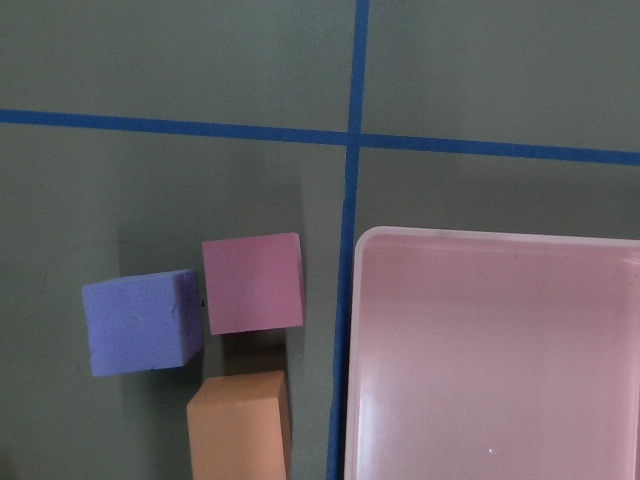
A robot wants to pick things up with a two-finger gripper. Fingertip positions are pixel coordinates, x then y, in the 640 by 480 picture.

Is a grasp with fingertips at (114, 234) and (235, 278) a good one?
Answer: No

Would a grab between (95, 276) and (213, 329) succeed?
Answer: Yes

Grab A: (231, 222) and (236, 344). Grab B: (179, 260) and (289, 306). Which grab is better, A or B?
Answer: A

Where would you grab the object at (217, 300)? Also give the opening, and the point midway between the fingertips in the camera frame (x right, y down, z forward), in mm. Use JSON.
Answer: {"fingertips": [[251, 218], [276, 341]], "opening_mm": 88, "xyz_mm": [-40, 29, 326]}

